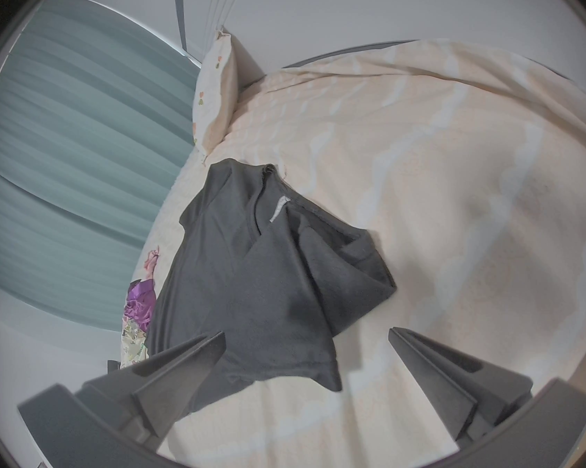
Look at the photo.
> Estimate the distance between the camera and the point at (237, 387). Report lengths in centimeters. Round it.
14 cm or so.
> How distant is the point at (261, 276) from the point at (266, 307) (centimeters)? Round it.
That's roughly 3 cm.
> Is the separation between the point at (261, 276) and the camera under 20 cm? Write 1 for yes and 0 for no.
1
